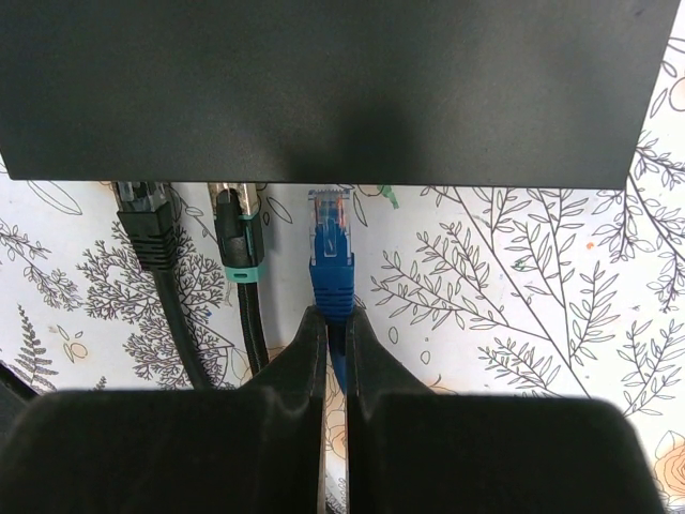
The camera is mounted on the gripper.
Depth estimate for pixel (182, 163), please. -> 10.6 centimetres
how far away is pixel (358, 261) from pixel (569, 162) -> 7.0 centimetres
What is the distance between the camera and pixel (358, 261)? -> 14.2 centimetres
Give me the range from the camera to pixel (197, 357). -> 16.6 centimetres
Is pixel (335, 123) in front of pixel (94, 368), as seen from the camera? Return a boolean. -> true
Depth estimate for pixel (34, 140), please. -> 10.7 centimetres
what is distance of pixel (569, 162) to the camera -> 9.7 centimetres
